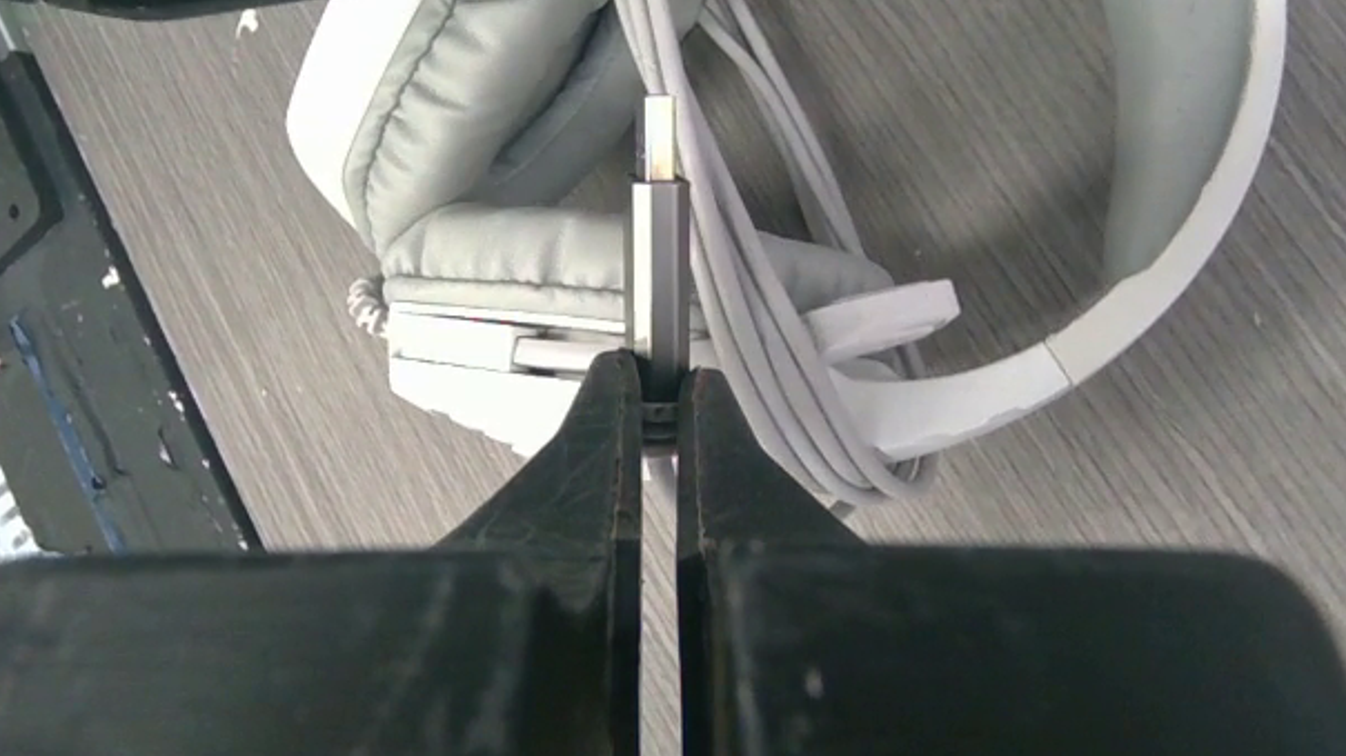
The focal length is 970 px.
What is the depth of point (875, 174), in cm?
25.1
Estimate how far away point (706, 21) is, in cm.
25.0
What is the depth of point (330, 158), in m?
0.20
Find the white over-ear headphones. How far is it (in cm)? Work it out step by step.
Pixel: (463, 103)
Opposite edges: (290, 113), (1273, 113)
Size in the image = 1273 - 290 = 983 px
True size ~ 19.3 cm
Depth = focal length * true size / size in the image = 970 * 19.3 / 983 = 19.0 cm
